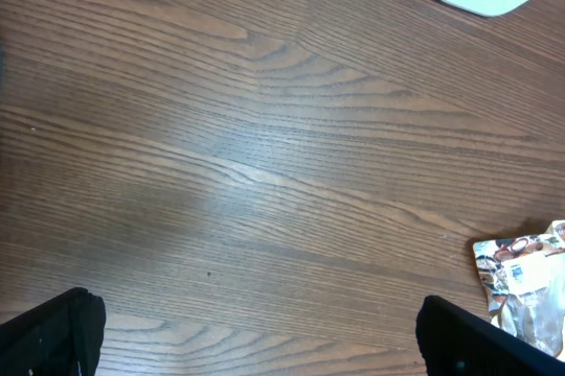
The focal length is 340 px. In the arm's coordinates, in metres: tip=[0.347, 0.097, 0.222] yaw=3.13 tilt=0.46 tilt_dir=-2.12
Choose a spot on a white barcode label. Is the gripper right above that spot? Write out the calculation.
White barcode label: at (525, 269)
Going straight down, the gripper lands at: (195, 207)
Gap right in the picture ~ 0.360 m
Gap up in the picture ~ -0.075 m
Picture right, in the arm's axes = (cos(yaw), sin(yaw)) = (cos(3.13), sin(3.13)) = (-1.000, 0.012)
Picture up, in the arm's axes = (-sin(yaw), cos(yaw)) = (-0.012, -1.000)
Move = gap right * picture right + gap up * picture up = 0.360 * (-1.000, 0.012) + (-0.075) * (-0.012, -1.000) = (-0.359, 0.079) m
Goal = tip + move = (0.347, 0.097) + (-0.359, 0.079) = (-0.012, 0.176) m
Length of the move = sqrt((-0.359)**2 + 0.079**2) = 0.368 m
Lined up (within 0.02 m)? 0.368 >= 0.02, so no
